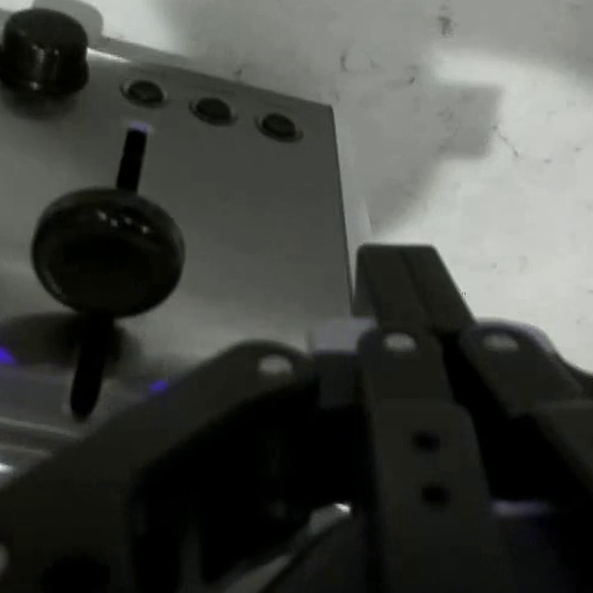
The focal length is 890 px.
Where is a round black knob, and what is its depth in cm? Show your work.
Position in the image: (40, 52)
Edge pixels: (40, 9), (40, 96)
Apparent size = 96 - 9 = 87 px
Physical size: about 2.7 cm
Depth = focal length * physical size / apparent size = 890 * 2.7 / 87 = 27.6 cm
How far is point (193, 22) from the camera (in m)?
0.320
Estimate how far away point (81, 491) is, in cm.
9.5
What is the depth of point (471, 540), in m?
0.080
